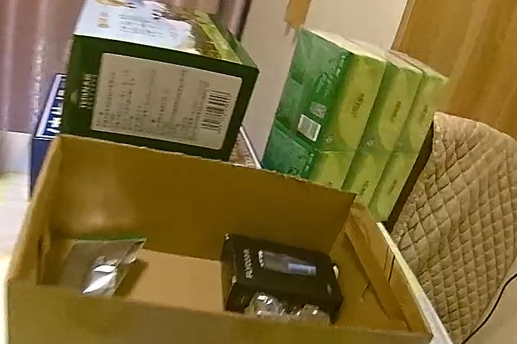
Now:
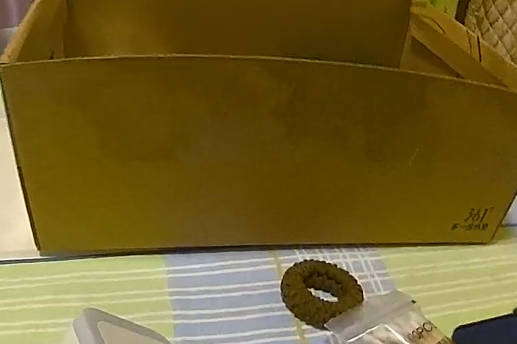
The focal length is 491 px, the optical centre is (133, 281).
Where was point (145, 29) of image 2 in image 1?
[121, 197]
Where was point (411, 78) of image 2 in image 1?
[306, 328]
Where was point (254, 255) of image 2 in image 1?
out of view
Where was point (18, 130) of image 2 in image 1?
[12, 321]
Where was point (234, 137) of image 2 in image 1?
out of view
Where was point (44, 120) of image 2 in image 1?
[33, 319]
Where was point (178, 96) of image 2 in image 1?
[131, 323]
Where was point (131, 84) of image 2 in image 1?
[99, 312]
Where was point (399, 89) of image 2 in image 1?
[295, 333]
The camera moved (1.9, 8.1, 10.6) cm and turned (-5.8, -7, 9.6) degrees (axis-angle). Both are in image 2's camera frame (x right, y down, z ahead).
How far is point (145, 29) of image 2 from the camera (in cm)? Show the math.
Match in image 1: (121, 197)
Lens distortion: too large to triangulate
Estimated depth: about 39.1 cm
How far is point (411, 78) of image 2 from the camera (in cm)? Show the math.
Match in image 1: (306, 328)
Lens distortion: too large to triangulate
Estimated depth: about 20.7 cm
